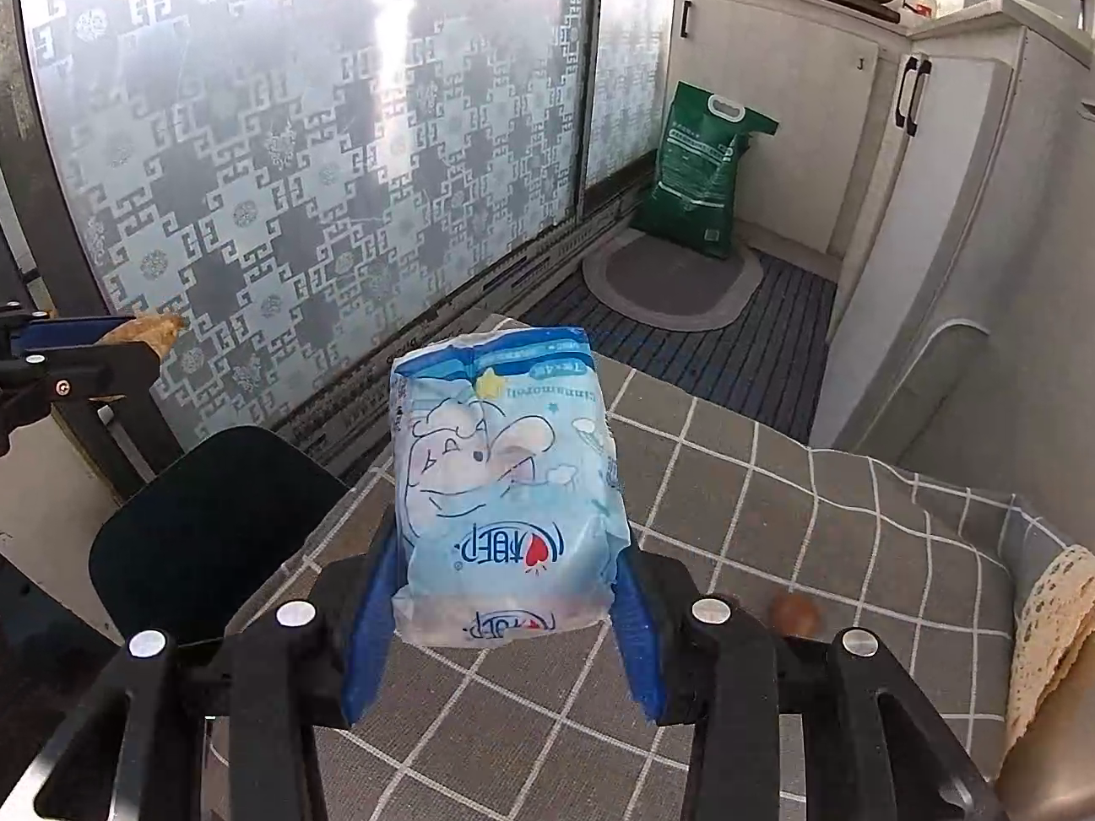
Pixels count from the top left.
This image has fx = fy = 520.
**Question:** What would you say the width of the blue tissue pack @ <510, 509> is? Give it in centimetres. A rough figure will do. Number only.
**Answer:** 5

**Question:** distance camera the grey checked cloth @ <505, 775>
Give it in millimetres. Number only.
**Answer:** 115

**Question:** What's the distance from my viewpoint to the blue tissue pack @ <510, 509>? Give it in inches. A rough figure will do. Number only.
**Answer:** 4

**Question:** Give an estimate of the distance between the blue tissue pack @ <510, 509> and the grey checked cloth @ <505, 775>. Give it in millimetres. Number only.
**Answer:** 87

